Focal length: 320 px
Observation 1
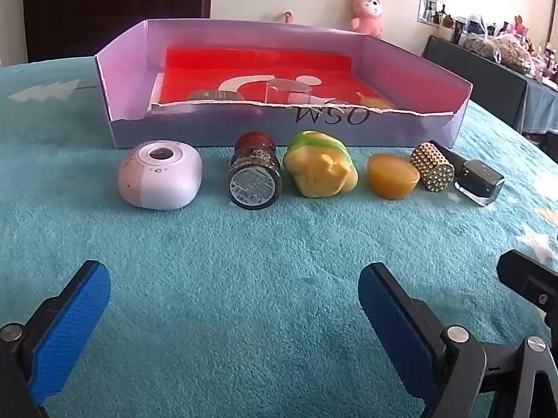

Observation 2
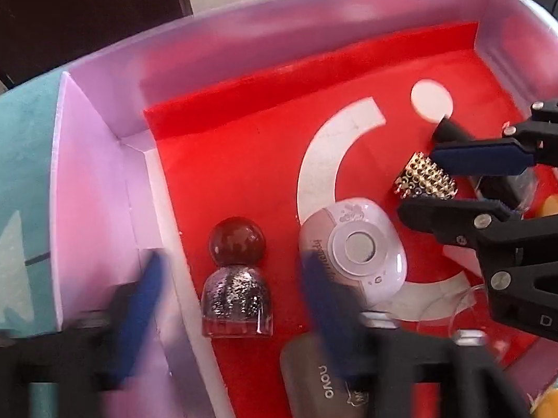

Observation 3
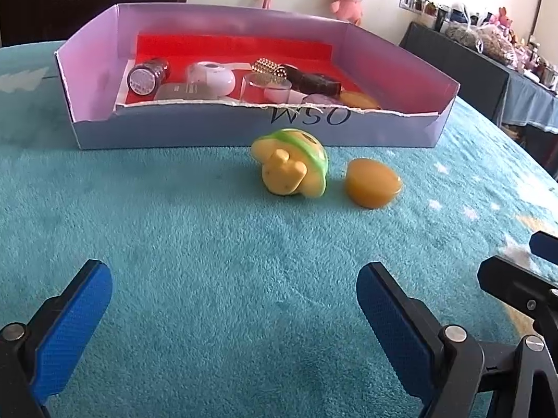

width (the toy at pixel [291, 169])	3.6 cm
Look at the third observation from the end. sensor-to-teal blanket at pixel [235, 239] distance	15.2 cm
